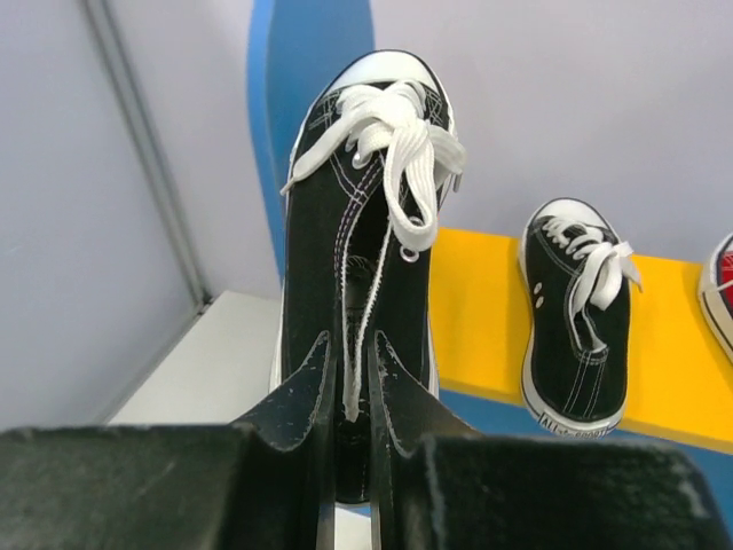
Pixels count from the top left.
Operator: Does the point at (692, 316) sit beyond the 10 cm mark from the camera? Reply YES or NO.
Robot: YES
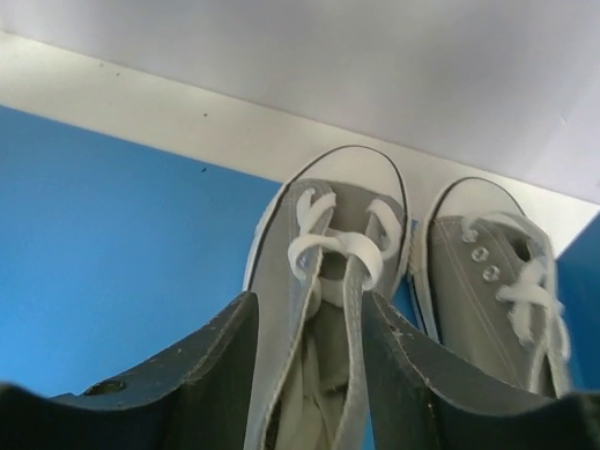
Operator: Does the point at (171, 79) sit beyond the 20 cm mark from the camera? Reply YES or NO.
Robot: YES
